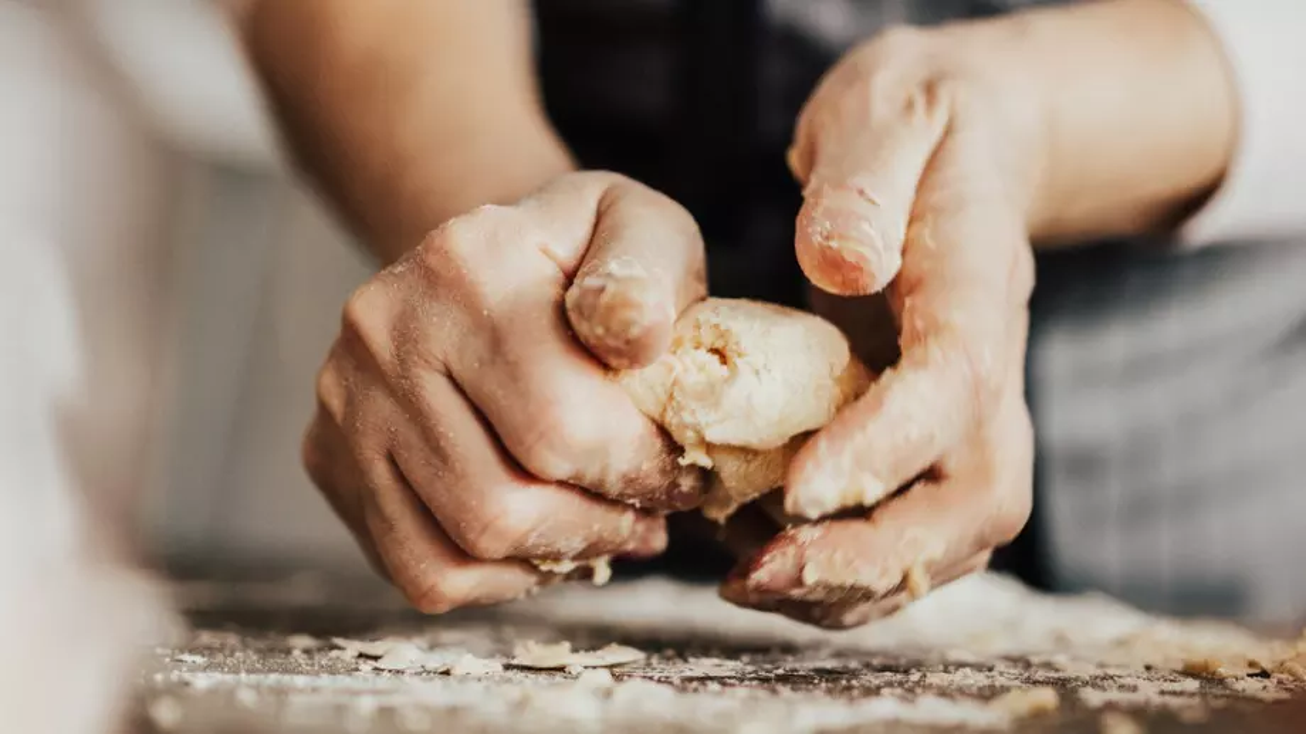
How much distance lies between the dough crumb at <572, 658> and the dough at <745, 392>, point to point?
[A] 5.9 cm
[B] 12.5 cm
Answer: [A]
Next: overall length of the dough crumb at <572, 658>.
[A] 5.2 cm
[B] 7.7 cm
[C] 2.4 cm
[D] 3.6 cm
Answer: [C]
